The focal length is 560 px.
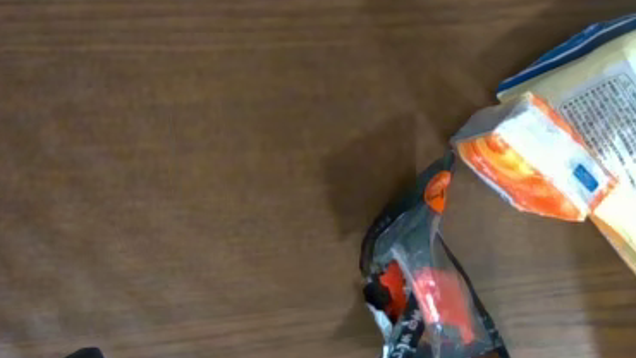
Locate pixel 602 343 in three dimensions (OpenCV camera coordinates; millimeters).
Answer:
(156, 91, 289)

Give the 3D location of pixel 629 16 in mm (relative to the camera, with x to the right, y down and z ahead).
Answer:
(153, -80, 256)

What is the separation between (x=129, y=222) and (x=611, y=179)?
9.07 inches

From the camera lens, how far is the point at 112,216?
0.981ft

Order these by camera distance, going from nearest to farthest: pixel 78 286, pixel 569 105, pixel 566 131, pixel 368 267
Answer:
pixel 566 131
pixel 569 105
pixel 368 267
pixel 78 286

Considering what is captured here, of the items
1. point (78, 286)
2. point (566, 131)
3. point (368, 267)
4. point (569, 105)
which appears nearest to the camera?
point (566, 131)

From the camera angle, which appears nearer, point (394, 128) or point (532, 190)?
point (532, 190)

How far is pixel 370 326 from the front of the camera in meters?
0.30

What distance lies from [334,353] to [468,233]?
0.10 m

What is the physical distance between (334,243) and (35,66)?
0.17m

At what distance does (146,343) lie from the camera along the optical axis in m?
0.30

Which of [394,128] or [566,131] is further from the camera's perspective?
[394,128]

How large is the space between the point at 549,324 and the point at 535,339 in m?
0.01

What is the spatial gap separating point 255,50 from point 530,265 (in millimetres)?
182

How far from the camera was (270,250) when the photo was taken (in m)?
0.30

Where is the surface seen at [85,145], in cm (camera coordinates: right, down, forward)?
(-11.5, -1.7, 29.6)

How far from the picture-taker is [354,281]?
29.5cm

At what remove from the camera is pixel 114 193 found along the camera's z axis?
0.977 ft

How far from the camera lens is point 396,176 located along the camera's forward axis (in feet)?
0.94

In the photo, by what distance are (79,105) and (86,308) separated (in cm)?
10.4

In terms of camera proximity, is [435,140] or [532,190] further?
[435,140]

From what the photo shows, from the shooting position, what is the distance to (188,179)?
29.5 centimetres

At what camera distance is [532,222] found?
0.938ft
